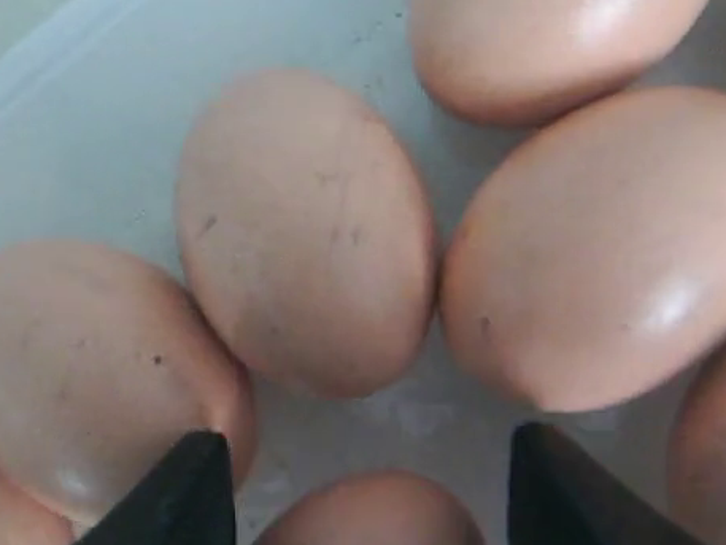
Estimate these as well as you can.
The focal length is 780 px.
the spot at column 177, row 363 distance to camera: 11.7 cm.
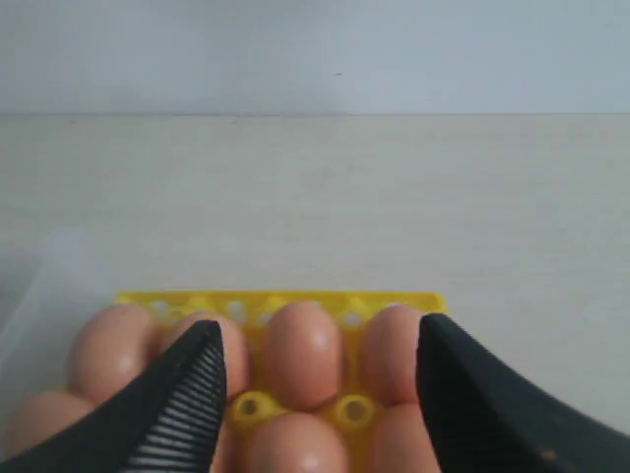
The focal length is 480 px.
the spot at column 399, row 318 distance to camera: 22.1 cm.
